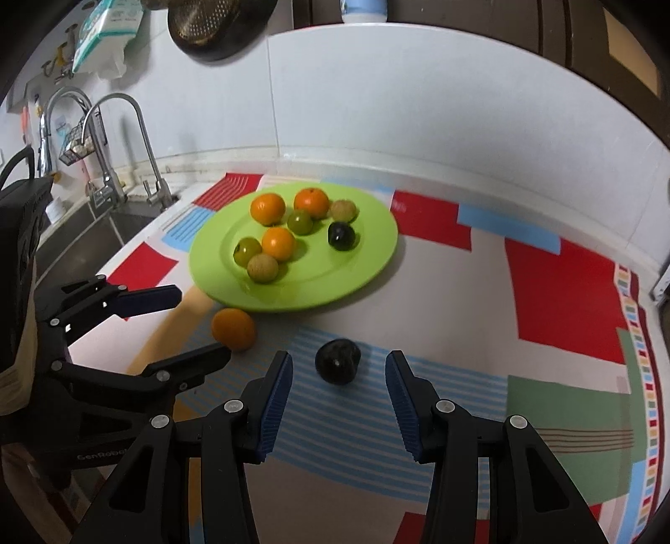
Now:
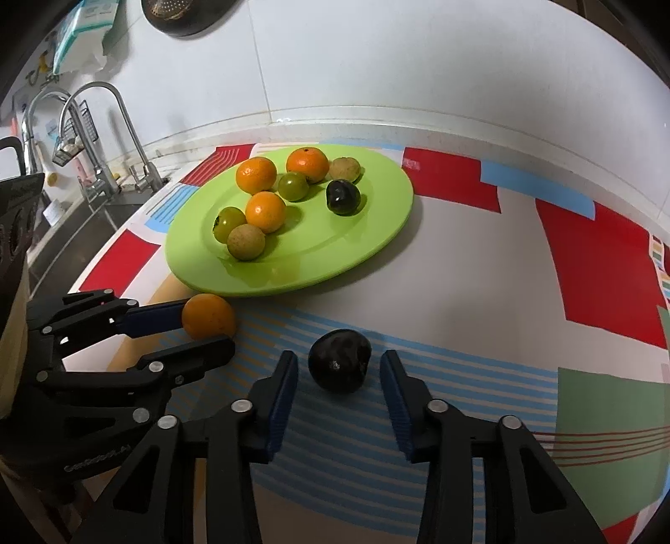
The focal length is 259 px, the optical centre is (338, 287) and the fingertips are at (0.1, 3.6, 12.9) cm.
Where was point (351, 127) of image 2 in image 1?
[348, 168]
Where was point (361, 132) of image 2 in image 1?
[357, 174]
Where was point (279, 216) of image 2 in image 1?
[290, 248]
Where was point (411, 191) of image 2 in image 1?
[396, 231]
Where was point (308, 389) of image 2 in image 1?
[312, 383]
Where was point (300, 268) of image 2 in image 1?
[305, 292]
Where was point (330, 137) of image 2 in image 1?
[329, 176]
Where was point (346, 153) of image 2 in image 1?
[344, 195]
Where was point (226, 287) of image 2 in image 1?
[245, 303]
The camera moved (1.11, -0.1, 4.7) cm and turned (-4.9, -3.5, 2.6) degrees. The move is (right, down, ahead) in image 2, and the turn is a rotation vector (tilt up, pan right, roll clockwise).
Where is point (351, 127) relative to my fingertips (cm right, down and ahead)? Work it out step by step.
Match in image 1: (348, 168)
Lens distortion: too large to triangulate
Depth ≈ 25.7 cm
Right of the camera ≈ 1.4 cm
Down from the camera ≈ -18.6 cm
From the fingertips = (right, down, depth) - fingertips = (1.4, -18.6, 25.7) - (0.1, 3.6, 12.9) = (1.3, -22.2, 12.8) cm
Between the fingers? no
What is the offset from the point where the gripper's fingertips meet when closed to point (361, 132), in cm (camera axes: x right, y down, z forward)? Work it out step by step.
Match in image 1: (357, 174)
Lens distortion: too large to triangulate
Depth ≈ 25.8 cm
Right of the camera ≈ 2.6 cm
Down from the camera ≈ -17.8 cm
From the fingertips = (right, down, depth) - fingertips = (2.6, -17.8, 25.8) - (0.1, 3.6, 12.9) = (2.5, -21.4, 12.9) cm
Between the fingers? no
